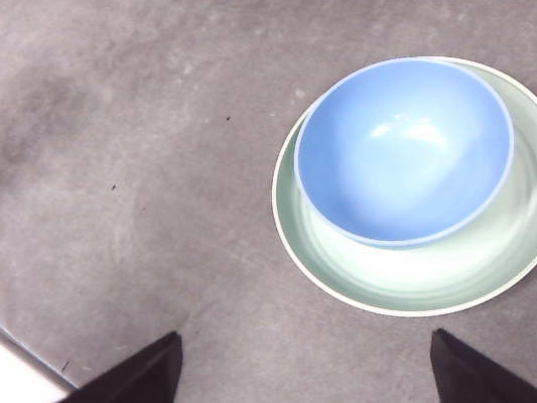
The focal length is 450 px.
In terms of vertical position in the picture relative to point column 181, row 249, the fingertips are further down.
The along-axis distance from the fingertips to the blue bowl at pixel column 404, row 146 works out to 10.2 in.
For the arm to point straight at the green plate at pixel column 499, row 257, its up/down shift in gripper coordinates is 2.0 in down.
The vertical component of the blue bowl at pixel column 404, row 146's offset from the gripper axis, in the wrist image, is 0.3 in up.
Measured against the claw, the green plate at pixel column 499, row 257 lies right.
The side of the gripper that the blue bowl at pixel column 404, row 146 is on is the right.
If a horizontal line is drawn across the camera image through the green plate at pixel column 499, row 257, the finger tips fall below it.
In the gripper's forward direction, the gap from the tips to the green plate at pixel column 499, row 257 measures 6.8 in.
